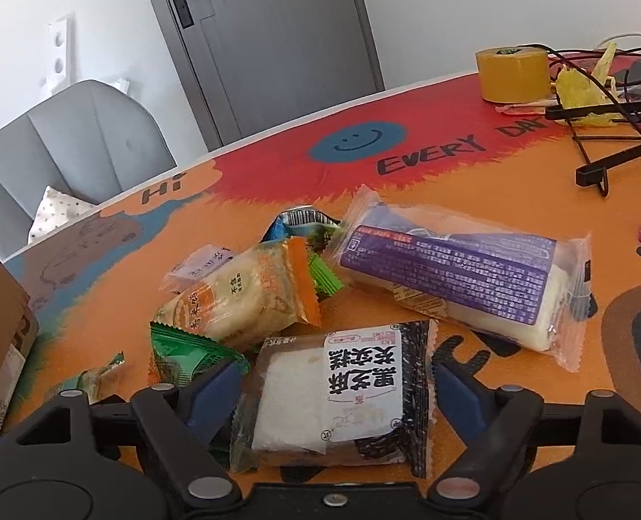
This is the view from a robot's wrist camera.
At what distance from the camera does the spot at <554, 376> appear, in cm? It's about 15.0 cm away.
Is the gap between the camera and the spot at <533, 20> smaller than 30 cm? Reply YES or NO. NO.
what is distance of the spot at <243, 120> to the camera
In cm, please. The camera is 180.7 cm from the spot at <243, 120>.
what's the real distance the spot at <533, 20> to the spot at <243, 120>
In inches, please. They're about 53.0 in apart.
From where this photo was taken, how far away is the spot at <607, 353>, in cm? That's 14.8 cm.
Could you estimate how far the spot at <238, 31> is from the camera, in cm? Close to 158.6 cm.
